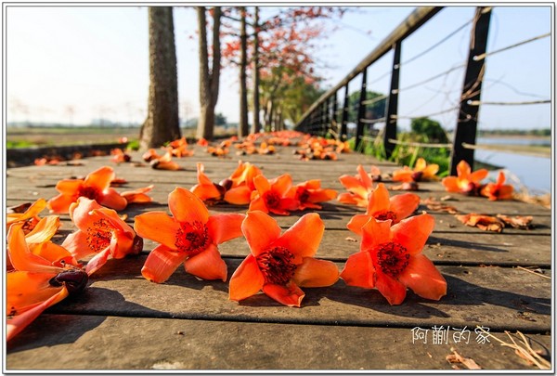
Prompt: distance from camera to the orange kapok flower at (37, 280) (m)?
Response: Maybe 0.397m.

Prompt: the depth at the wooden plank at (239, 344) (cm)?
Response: Depth: 36.2cm.

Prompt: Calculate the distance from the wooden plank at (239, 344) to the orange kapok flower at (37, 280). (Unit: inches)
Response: 6.8in or so.

